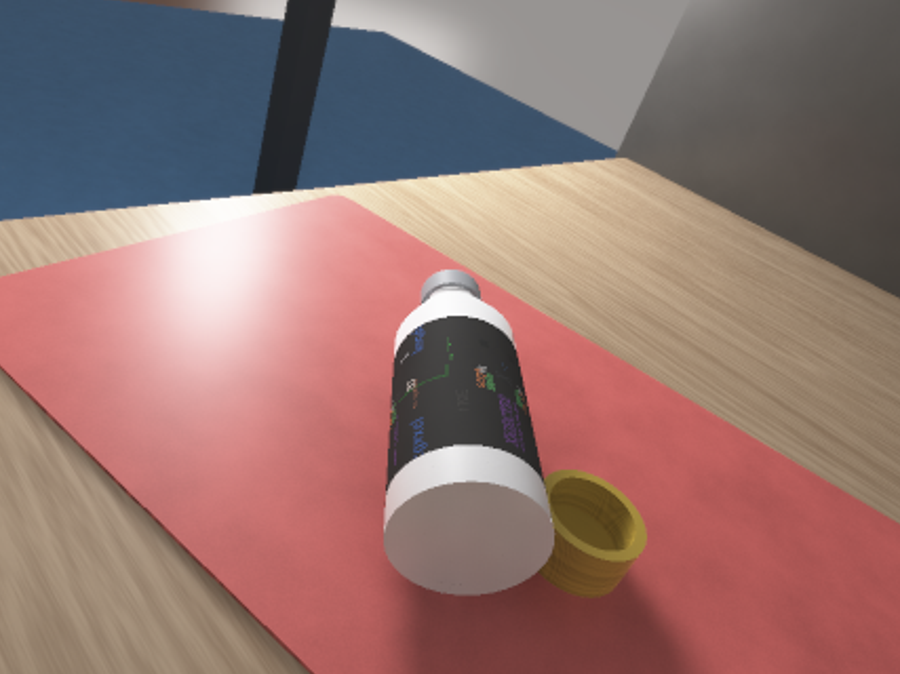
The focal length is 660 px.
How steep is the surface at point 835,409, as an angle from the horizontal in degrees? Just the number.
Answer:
0
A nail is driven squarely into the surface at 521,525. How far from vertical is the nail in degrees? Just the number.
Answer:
90
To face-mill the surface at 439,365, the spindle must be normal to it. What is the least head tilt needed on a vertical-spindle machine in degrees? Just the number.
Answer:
35
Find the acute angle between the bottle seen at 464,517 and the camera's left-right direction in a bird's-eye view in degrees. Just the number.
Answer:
88
